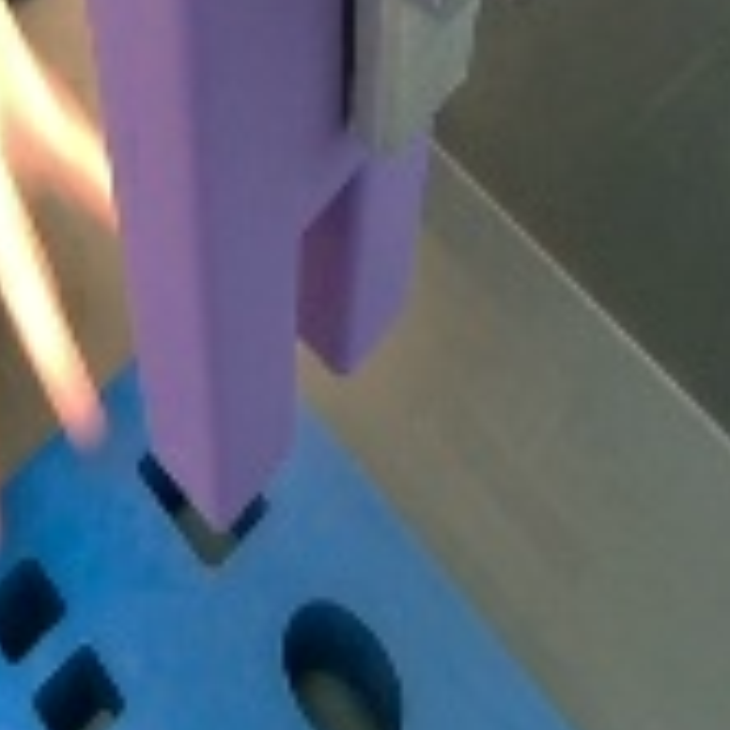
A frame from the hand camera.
[request] which one closer to camera, the spot at column 272, row 489 or the spot at column 608, row 174?
A) the spot at column 608, row 174 B) the spot at column 272, row 489
[reply] B)
[request] If I'm looking through this camera, how far away is the spot at column 338, row 49?
A) 28.1 cm B) 13.1 cm
[reply] B)
[request] Checking: how far is the spot at column 608, row 476 from my camera right now?
A) 88.0 cm B) 43.9 cm C) 62.1 cm
[reply] B)
[request] Distance of the spot at column 391, row 108 from camera < 18 cm?
A) Yes B) No
[reply] A)
[request] Give me the depth of the spot at column 674, row 154.
A) 85.9 cm B) 42.2 cm
[reply] B)
[request] Where along the depth axis is the spot at column 134, row 9, counting from the camera?
A) 11.1 cm B) 2.5 cm C) 5.3 cm
[reply] A)
